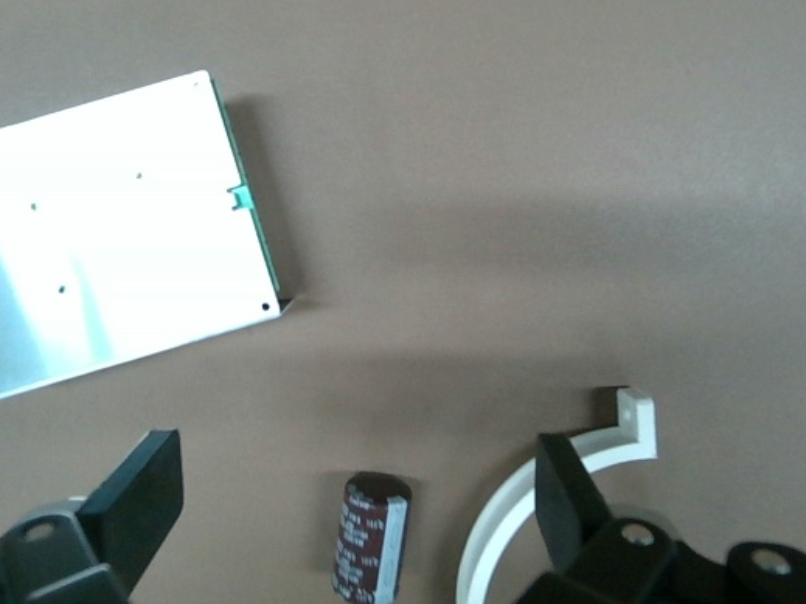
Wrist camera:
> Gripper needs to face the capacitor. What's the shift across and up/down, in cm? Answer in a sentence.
The end effector points straight at the capacitor after shifting 0.2 centimetres right and 5.7 centimetres down.
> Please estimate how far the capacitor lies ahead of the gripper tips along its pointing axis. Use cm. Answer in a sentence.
Projected onto the approach axis, the distance from the fingertips to the capacitor comes to 8.6 centimetres.
